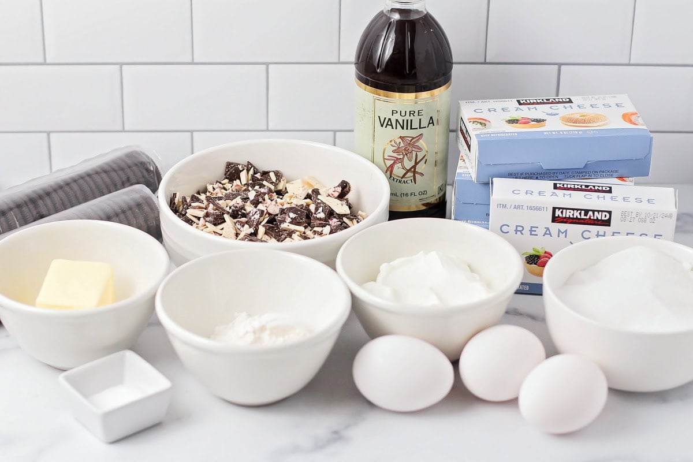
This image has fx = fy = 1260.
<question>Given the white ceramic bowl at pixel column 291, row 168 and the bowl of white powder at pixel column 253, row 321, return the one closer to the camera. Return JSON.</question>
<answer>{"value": "bowl of white powder"}</answer>
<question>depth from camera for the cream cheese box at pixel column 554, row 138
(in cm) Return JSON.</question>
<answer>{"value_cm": 84.4}</answer>
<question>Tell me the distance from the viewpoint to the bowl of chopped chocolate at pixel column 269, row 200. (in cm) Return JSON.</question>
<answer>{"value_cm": 87.0}</answer>
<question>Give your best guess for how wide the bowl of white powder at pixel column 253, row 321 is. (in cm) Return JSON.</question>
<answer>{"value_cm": 11.2}</answer>
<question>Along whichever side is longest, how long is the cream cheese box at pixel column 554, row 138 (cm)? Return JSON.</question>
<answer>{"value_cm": 13.1}</answer>
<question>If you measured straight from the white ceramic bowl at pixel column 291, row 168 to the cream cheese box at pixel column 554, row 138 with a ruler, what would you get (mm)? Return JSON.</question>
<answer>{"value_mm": 194}</answer>
